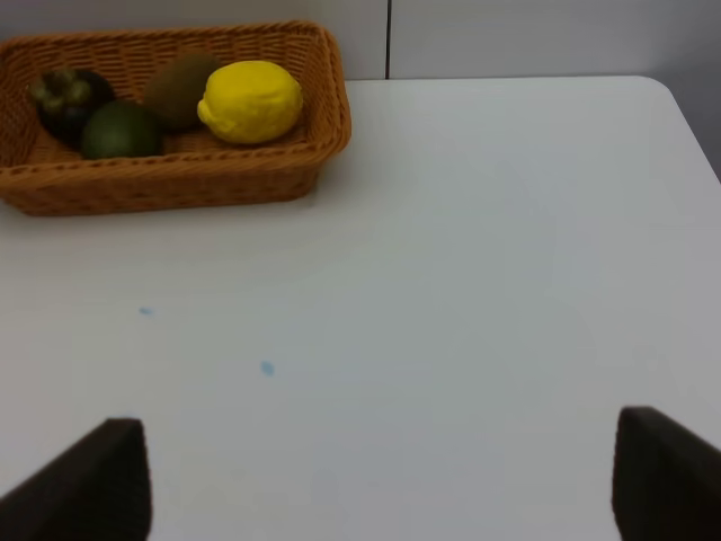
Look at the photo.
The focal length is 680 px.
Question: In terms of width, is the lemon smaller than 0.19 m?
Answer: Yep

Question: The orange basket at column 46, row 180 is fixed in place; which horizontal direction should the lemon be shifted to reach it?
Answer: Left

